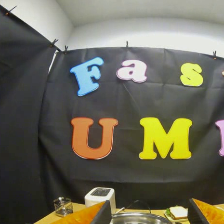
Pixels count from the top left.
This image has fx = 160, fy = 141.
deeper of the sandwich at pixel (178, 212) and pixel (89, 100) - pixel (89, 100)
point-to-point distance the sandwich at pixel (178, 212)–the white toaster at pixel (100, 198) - 41.2 centimeters
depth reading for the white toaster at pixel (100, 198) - 61.3 centimeters
